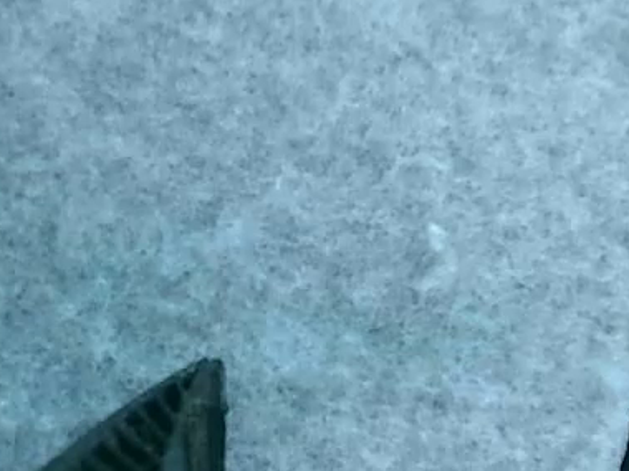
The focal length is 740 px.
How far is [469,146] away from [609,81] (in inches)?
1.31

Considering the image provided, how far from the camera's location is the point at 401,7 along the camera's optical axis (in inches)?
5.79

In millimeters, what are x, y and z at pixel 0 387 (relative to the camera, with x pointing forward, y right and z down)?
(125, -53, 26)

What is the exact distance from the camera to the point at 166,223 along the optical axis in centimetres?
13.3

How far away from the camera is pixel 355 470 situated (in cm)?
13.4

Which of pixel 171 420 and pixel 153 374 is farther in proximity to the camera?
pixel 153 374

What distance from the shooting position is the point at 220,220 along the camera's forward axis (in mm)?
135

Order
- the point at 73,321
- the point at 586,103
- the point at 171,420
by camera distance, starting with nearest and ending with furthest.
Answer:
the point at 171,420
the point at 73,321
the point at 586,103

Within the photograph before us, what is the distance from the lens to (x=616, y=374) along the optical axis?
144 millimetres

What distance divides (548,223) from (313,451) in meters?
0.06

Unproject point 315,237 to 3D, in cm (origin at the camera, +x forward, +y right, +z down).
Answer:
(13.7, 0.0, 0.0)

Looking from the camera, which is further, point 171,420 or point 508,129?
point 508,129

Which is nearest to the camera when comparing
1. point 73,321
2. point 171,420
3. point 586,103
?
point 171,420

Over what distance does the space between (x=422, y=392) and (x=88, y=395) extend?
6.0cm

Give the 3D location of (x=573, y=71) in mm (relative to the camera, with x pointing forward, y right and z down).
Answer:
(151, 51, -33)

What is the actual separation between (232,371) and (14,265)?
42mm

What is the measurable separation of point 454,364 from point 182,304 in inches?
2.01

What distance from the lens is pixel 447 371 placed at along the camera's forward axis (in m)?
0.14

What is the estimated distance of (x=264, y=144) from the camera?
0.14m

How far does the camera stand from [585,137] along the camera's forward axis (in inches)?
5.88

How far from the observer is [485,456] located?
13.8 centimetres

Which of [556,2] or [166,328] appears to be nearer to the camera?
[166,328]
